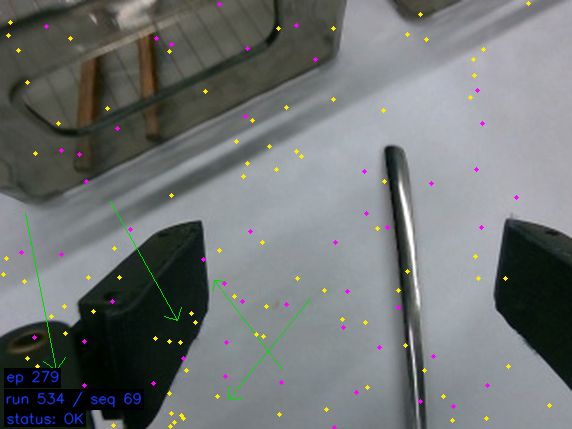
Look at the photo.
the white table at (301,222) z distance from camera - 0.160 m
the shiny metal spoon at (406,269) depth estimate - 0.153 m
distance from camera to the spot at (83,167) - 0.157 m
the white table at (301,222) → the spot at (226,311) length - 0.046 m
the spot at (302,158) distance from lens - 0.168 m
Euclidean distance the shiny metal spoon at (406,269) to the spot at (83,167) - 0.133 m
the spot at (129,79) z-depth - 0.180 m
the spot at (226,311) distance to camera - 0.152 m
